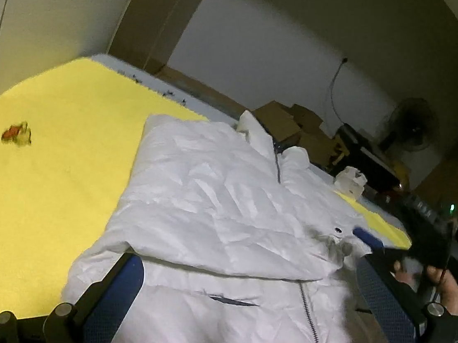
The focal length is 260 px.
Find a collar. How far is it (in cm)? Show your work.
Location: (259, 135)
Edges: (239, 117), (275, 154)
Span in the image = √((275 - 239)² + (154 - 117)²) = 52 px
Physical span ≈ 13.3 cm
Depth = focal length × physical span / span in the image = 260 × 13.3 / 52 = 66.5 cm
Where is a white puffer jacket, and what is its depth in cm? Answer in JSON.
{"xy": [214, 217], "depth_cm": 32.9}
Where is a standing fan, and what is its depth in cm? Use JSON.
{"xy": [412, 125], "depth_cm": 164.8}
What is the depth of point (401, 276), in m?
0.282
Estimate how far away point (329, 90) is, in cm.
188.2
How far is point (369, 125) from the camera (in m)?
2.039
